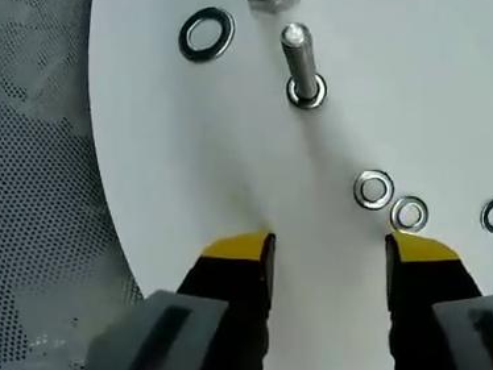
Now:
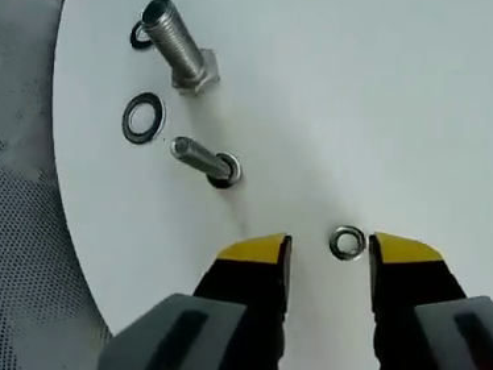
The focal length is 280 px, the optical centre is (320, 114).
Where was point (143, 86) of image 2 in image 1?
[207, 1]
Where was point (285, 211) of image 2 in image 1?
[370, 140]
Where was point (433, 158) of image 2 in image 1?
out of view
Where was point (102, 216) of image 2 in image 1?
[142, 145]
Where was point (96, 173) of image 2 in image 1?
[140, 96]
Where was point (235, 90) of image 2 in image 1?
[316, 9]
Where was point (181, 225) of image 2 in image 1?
[244, 153]
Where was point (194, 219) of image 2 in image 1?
[262, 146]
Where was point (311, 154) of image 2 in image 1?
[400, 82]
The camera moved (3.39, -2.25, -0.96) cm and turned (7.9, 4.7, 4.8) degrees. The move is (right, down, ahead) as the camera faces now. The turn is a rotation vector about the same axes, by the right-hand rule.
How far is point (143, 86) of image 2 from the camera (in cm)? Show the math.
Match in image 1: (207, 1)
Lens distortion: too large to triangulate
Estimated depth ≈ 16.6 cm
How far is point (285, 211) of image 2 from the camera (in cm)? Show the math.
Match in image 1: (370, 140)
Lens distortion: small
Without the rotation = (370, 140) rotated by (-7.9, -4.7, -4.8) degrees = (351, 176)
Parallax in x = 351 - 285 = 66 px
Pixels from centre = 351 - 320 = 31 px
Depth = (focal length × move right - pixels from centre × move ahead) / parallax = (280 × 3.39 - 31 × (-0.96)) / 66 = (949.2 - (-29.76)) / 66 = 978.96 / 66 = 14.8 cm
